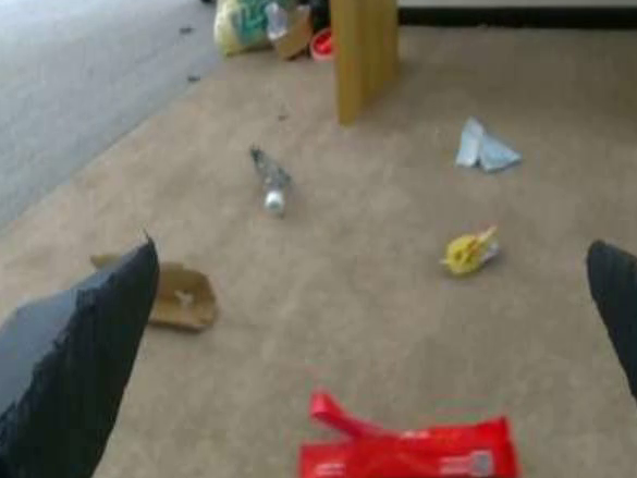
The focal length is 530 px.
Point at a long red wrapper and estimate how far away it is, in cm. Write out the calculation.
Pixel: (408, 454)
Opposite edges: (308, 442), (511, 432)
Size in pixels = √((511 − 308)² + (442 − 432)²) = 203 px
Real size ≈ 23.0 cm
Distance = focal length × real size / size in pixels = 530 × 23.0 / 203 = 60.0 cm
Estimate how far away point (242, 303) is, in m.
0.827
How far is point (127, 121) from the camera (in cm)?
144.9
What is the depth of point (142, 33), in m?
2.136
